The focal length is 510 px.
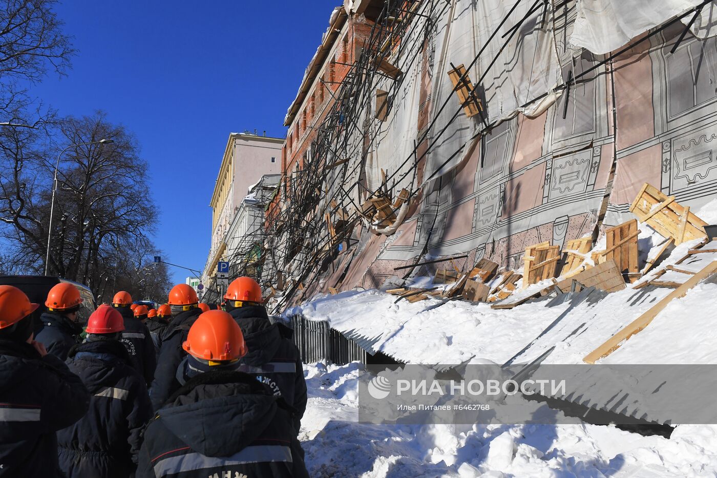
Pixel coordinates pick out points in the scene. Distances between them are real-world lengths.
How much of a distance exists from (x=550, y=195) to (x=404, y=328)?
3.36 m

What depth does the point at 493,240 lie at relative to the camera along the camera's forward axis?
9.05 metres

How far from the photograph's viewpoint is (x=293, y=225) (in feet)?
67.2

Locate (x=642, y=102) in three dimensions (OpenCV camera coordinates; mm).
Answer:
(3988, -1909, 7176)

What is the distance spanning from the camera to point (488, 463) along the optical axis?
148 inches

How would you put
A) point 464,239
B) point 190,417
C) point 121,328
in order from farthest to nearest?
point 464,239 → point 121,328 → point 190,417

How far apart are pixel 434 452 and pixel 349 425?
97 centimetres

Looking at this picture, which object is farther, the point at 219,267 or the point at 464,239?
the point at 219,267

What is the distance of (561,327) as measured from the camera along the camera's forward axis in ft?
16.6

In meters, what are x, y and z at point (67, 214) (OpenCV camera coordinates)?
(-15.26, -1.29, 26.83)

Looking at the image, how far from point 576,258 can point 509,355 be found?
7.99 feet

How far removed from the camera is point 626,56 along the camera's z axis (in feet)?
24.8

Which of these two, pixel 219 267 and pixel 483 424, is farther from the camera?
pixel 219 267

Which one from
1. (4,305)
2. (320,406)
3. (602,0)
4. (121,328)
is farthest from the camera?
(602,0)

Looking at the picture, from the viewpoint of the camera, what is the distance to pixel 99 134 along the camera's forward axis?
2817 centimetres

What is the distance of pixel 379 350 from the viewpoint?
676 centimetres

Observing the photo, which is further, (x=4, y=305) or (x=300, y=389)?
(x=300, y=389)

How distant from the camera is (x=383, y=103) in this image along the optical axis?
14.9 metres

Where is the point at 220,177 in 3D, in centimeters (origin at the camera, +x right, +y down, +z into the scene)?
(-2138, -952, 7931)

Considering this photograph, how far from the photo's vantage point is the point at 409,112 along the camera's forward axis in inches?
489

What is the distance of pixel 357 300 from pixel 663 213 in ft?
16.3

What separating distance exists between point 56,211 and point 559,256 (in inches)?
1052

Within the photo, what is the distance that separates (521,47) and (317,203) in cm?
1141
